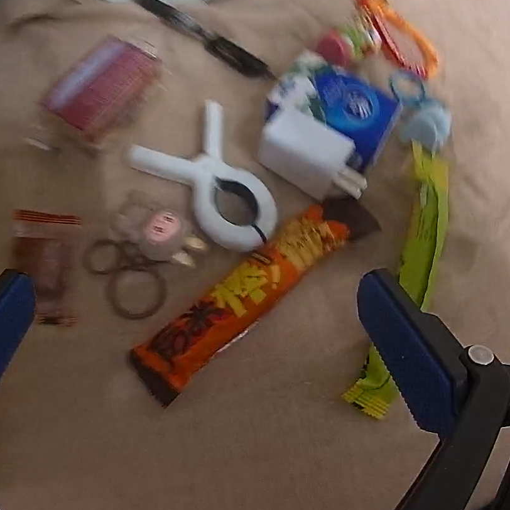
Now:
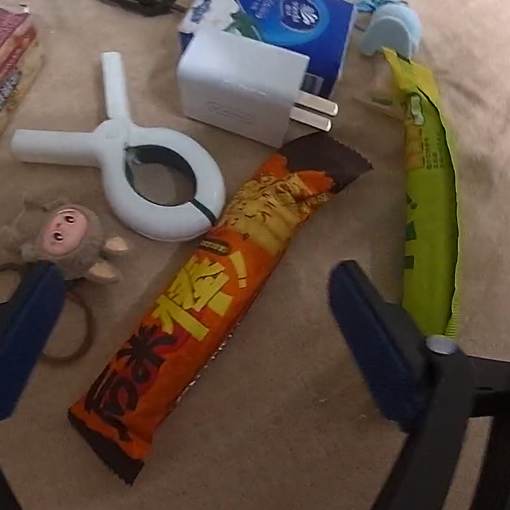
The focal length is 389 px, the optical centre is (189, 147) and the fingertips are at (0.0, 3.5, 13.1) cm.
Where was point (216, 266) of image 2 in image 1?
[261, 271]
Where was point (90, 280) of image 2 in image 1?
[171, 263]
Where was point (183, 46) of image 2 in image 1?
[268, 113]
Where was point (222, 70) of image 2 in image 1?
[294, 140]
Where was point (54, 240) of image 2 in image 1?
[155, 231]
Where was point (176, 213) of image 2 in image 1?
[241, 231]
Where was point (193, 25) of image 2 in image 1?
[279, 98]
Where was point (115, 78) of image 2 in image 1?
[214, 125]
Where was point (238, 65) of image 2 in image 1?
[305, 139]
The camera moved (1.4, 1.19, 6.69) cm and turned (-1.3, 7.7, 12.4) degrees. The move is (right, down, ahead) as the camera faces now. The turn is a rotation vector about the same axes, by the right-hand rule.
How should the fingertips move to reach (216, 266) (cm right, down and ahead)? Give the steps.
In image 1: (261, 271)
Lens distortion: too large to triangulate
Depth by eye: about 12.6 cm
Right of the camera = (x - centre x) * depth / focal length = (216 - 189) * 12.6 / 389 = 0.9 cm
Down from the camera = (y - centre y) * depth / focal length = (266 - 147) * 12.6 / 389 = 3.9 cm
From the fingertips = (right, down, depth) - fingertips = (0.9, 3.9, 12.6) - (0.0, 3.5, 13.1) = (0.9, 0.4, -0.5) cm
Is that point where the fingertips would close? yes
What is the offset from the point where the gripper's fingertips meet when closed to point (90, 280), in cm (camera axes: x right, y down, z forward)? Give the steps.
In image 1: (171, 263)
Lens distortion: too large to triangulate
Depth by eye: about 14.0 cm
Right of the camera: about -3.8 cm
Down from the camera: about 5.1 cm
From the fingertips = (right, down, depth) - fingertips = (-3.8, 5.1, 14.0) - (0.0, 3.5, 13.1) = (-3.8, 1.6, 0.9) cm
Is that point where the fingertips would close? no
